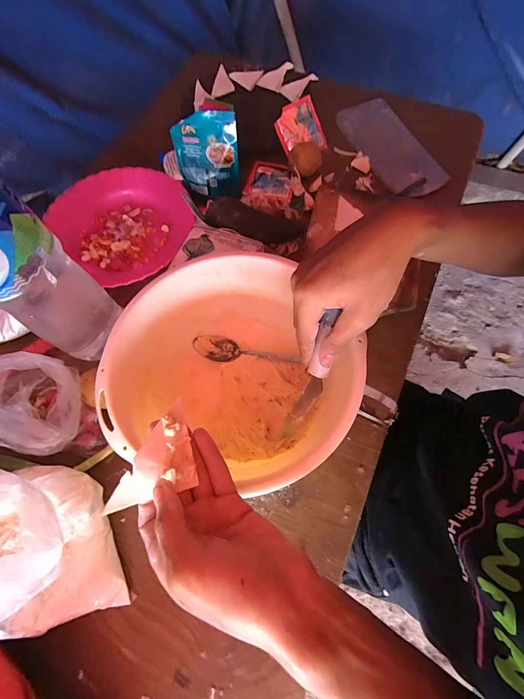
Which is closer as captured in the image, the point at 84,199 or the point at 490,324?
the point at 84,199

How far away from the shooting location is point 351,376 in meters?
0.287

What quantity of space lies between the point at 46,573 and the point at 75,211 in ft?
1.601

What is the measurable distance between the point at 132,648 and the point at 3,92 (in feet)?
2.935

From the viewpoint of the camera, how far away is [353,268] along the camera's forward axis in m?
0.225

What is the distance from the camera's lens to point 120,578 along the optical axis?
0.305 meters

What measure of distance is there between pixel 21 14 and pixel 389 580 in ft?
3.702

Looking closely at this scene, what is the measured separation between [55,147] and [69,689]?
89.0 cm

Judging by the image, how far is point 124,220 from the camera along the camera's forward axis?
19.84 inches

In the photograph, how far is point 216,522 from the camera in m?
0.215

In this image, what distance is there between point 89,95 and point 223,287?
28.82 inches

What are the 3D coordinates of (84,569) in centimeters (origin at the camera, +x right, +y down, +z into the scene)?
(-16.2, 20.5, 29.3)

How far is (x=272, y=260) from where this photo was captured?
344 millimetres

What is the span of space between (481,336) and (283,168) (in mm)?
1102

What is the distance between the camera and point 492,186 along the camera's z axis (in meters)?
1.323

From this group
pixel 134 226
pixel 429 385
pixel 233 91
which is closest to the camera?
pixel 134 226

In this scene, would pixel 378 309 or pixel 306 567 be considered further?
pixel 378 309

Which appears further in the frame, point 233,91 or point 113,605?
point 233,91

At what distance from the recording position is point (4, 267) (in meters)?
0.260

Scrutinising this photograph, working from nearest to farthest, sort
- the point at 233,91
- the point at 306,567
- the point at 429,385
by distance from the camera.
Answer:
the point at 306,567 → the point at 233,91 → the point at 429,385

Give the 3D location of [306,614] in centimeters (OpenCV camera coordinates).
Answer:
(2.7, 15.2, 17.1)

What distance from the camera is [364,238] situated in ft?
0.749

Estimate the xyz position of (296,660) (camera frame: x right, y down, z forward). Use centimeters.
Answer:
(2.0, 16.6, 15.8)
